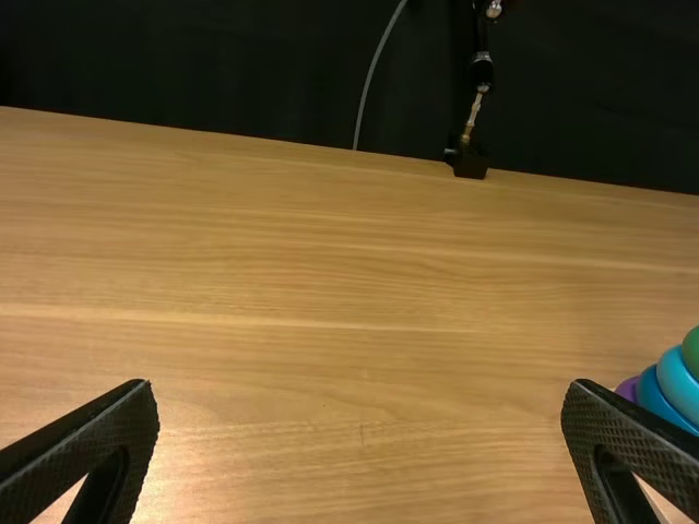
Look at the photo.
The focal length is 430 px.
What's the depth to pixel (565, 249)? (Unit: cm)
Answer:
48.2 centimeters
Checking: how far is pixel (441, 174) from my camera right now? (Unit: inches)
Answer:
23.5 inches
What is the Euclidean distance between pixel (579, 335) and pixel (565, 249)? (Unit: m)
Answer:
0.153 meters
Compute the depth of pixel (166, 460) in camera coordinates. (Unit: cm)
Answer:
21.8 centimeters
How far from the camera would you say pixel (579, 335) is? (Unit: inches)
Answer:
14.1 inches
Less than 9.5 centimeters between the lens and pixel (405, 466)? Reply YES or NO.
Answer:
NO
